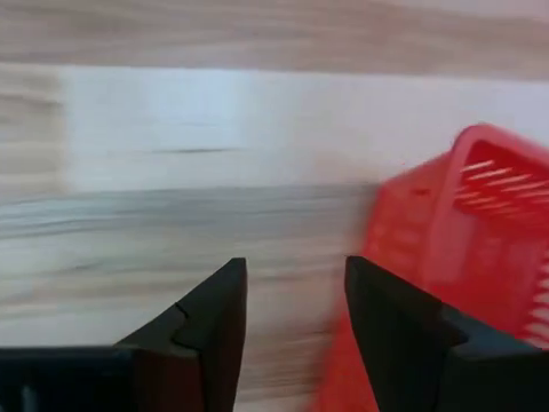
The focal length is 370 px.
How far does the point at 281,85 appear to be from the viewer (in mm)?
145

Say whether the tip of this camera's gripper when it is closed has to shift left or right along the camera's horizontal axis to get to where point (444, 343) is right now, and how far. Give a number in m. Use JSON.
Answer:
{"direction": "right", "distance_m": 0.021}

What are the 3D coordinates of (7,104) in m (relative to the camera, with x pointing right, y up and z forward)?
(-0.092, 0.035, 0.124)

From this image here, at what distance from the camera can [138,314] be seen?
0.138 m

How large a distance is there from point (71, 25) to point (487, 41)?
170mm

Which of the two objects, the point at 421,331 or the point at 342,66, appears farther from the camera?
the point at 342,66

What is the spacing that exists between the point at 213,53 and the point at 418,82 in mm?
86

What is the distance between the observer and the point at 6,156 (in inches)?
4.90

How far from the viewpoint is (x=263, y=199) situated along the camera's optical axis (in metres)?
0.147

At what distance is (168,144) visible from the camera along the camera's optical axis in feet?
0.449

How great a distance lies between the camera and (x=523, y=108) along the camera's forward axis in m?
0.173

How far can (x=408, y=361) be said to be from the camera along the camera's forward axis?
0.230 feet

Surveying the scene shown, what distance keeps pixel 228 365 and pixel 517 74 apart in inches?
7.01

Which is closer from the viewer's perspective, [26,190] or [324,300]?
[26,190]

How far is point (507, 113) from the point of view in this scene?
0.171 meters

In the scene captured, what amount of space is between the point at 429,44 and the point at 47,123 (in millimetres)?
154

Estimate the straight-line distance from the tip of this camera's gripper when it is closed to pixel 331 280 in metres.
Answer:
0.050

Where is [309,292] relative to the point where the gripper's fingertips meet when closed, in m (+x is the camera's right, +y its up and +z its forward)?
(0.008, -0.016, 0.044)

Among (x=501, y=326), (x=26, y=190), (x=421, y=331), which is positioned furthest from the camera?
(x=501, y=326)

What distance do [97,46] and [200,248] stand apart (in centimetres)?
8.2

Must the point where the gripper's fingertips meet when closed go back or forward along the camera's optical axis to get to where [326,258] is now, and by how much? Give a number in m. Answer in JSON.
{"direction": "forward", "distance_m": 0.045}

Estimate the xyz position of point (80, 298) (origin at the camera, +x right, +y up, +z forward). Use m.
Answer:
(-0.071, -0.034, 0.133)

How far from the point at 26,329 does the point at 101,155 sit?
6.8 centimetres

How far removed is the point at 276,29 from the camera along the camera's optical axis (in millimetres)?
143

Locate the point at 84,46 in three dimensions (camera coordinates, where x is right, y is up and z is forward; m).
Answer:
(-0.067, 0.056, 0.128)

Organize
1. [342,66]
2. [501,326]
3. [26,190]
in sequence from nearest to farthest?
1. [26,190]
2. [342,66]
3. [501,326]
